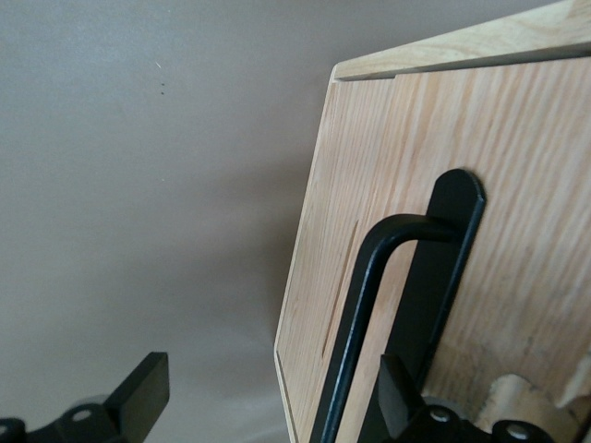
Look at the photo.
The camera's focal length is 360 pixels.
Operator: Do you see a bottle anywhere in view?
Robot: No, there is no bottle in view.
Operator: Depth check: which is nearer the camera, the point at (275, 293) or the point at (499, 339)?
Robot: The point at (499, 339)
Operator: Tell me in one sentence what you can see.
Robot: I can see a light wooden panel with a black bar handle mounted on it, in front of a plain grey surface, with parts of my black gripper at the bottom edge.
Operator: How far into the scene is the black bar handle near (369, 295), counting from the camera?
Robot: ~13.0cm
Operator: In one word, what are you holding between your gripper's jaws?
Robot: Nothing
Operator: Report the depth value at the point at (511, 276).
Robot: ~10.9cm
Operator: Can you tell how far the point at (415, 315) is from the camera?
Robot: ~14.7cm
